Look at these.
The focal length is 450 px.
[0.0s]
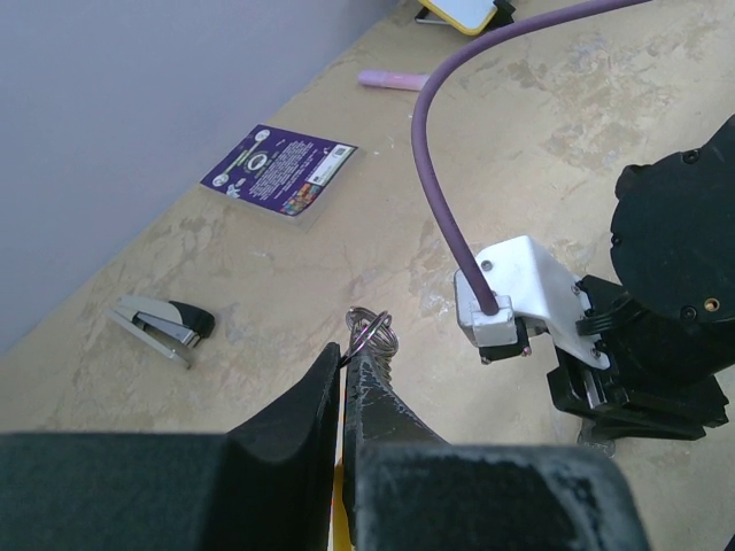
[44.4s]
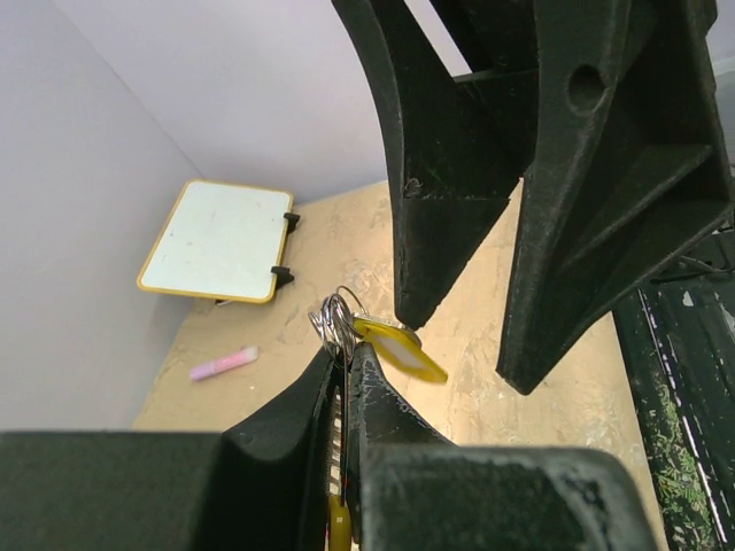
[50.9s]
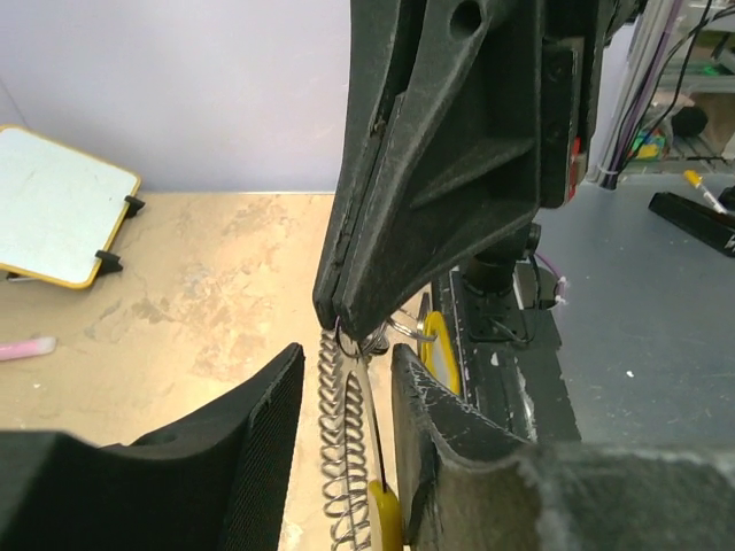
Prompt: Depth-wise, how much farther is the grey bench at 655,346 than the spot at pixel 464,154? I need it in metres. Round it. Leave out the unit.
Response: 0.41

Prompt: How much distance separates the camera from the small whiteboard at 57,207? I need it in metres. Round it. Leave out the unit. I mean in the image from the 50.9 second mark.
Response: 0.67

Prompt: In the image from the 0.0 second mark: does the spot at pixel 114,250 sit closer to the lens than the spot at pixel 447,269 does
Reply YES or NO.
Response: NO

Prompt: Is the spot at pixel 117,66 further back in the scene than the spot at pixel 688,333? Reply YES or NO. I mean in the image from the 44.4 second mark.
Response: YES

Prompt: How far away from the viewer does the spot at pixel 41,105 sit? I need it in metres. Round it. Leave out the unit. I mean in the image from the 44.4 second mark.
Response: 0.68

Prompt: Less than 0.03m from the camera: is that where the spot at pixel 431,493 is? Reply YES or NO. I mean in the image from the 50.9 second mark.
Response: NO

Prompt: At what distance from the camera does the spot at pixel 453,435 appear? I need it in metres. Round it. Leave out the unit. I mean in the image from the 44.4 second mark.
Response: 0.47

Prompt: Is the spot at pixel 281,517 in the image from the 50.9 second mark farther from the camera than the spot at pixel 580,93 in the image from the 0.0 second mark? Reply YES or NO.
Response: NO

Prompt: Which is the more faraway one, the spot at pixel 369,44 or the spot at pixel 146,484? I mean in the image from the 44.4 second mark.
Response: spot at pixel 369,44

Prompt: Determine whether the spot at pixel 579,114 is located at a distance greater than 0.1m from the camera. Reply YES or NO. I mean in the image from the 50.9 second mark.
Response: YES

